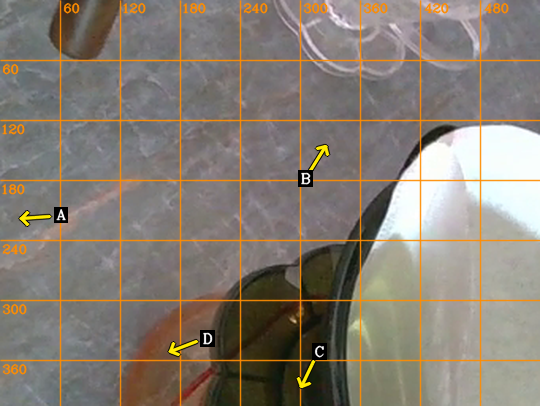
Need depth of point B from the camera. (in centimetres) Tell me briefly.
I'd estimate 34.8 cm.
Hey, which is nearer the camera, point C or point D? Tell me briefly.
Point C is nearer.
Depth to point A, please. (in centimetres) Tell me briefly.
Close to 26.0 cm.
